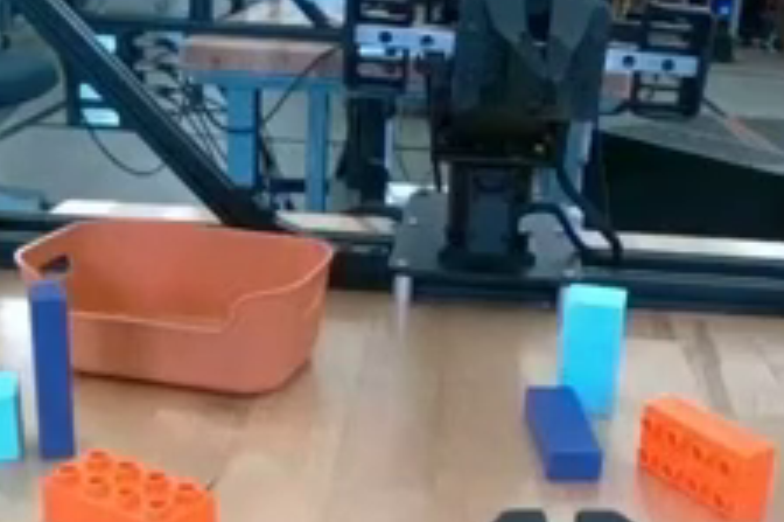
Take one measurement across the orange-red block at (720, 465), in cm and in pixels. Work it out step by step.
Physical size ≈ 6.5 cm
Opposite edges: (640, 425), (769, 490)
Size in the image = sqrt((769 - 640)^2 + (490 - 425)^2) = 144 px
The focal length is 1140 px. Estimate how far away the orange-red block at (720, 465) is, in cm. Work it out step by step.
Distance from the camera = focal length * physical size / size in the image = 1140 * 6.5 / 144 = 51.5 cm
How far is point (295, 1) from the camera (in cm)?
204.7
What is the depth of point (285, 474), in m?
0.500
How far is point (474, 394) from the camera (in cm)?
59.7
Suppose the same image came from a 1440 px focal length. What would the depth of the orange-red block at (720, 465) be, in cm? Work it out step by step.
Distance from the camera = focal length * physical size / size in the image = 1440 * 6.5 / 144 = 65.0 cm
